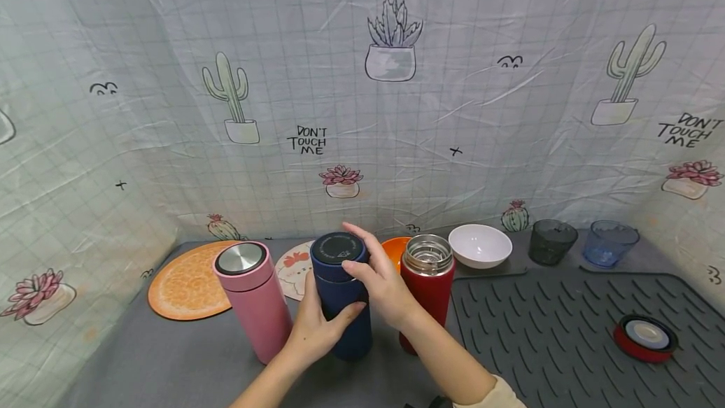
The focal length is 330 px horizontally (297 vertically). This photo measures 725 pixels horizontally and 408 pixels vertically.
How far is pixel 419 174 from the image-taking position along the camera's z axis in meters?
0.634

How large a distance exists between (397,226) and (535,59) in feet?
1.351

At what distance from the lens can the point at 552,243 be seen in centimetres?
60.0

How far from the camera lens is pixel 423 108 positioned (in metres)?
0.554

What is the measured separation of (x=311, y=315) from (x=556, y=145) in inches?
20.99

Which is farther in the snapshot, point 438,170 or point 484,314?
point 438,170

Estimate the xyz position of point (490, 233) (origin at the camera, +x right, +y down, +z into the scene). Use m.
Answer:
(0.244, 0.063, 0.626)

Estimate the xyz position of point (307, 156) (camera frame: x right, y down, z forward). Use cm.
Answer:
(-10.2, -9.7, 61.2)

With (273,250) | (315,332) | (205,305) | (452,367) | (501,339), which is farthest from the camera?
(273,250)

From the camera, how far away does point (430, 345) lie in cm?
33.6

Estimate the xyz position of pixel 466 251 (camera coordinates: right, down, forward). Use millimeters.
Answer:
(206, 102, 645)

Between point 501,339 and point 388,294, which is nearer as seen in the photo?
point 388,294

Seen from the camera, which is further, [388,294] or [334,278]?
[334,278]

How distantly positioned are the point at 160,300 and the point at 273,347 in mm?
284

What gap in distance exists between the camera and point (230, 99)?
1.798 feet

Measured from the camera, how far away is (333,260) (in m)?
0.361

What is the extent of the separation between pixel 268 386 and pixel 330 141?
0.423 m

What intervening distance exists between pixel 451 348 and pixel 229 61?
1.746ft

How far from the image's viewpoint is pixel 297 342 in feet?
1.238

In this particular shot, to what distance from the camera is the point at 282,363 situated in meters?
0.367

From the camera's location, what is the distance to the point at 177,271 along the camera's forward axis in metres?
0.658

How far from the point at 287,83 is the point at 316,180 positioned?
0.200 m

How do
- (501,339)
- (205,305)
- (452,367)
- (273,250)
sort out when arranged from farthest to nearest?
(273,250) > (205,305) > (501,339) > (452,367)
